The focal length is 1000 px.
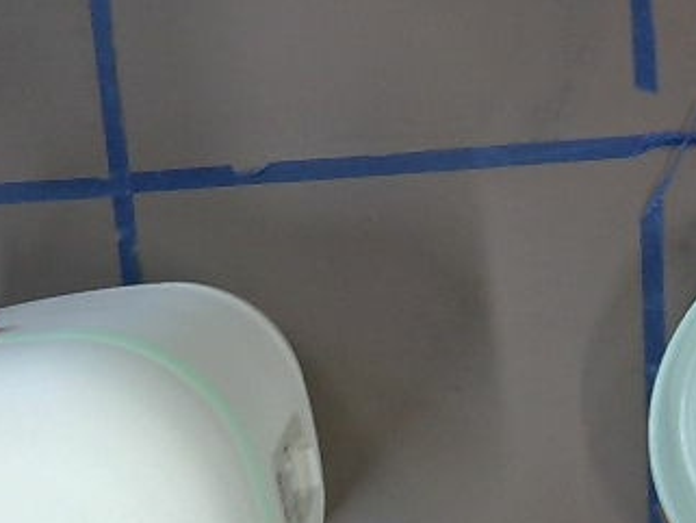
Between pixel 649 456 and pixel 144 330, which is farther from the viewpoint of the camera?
pixel 649 456

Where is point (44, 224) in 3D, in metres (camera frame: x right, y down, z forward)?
(-0.145, -0.018, 0.485)

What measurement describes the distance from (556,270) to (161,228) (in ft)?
0.61

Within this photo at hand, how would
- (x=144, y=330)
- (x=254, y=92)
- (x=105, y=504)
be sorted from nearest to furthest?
(x=105, y=504), (x=144, y=330), (x=254, y=92)

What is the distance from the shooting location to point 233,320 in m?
0.41

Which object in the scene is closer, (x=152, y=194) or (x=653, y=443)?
(x=653, y=443)

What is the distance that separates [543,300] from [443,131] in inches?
3.54

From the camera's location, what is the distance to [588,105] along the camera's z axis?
442 millimetres

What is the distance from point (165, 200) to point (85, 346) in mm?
165

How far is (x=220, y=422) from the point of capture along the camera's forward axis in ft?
1.06

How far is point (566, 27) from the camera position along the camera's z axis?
0.44 metres

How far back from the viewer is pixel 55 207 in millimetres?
482

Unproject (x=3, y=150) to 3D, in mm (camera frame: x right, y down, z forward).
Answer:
(-163, -52, 482)

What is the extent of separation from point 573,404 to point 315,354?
0.12 meters

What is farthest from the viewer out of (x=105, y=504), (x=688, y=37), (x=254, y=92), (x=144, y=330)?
(x=254, y=92)

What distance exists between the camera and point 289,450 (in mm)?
388

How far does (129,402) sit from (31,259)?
20.3 cm

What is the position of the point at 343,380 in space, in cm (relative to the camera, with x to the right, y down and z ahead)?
(-0.2, 5.7, 47.7)

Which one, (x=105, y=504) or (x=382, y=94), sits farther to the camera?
(x=382, y=94)

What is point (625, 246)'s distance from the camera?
17.68 inches

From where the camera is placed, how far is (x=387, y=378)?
473mm

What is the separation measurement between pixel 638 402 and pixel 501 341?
69mm

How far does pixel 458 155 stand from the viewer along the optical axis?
17.83 inches
